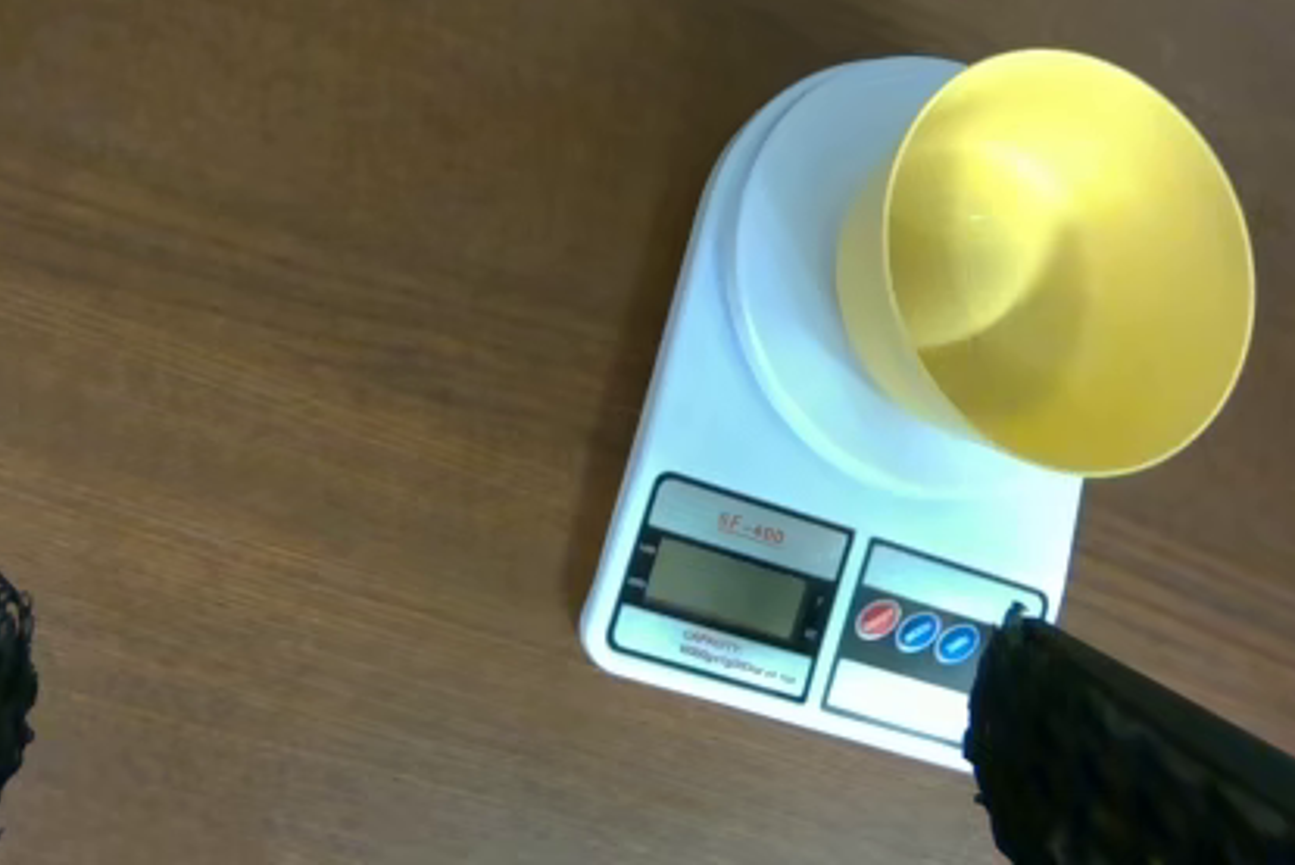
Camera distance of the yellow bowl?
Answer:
Close to 32.5 centimeters.
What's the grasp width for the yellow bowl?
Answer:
That'd be about 11.1 centimeters.
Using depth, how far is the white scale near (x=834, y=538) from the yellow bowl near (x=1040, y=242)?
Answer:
The distance is about 11.7 centimeters.
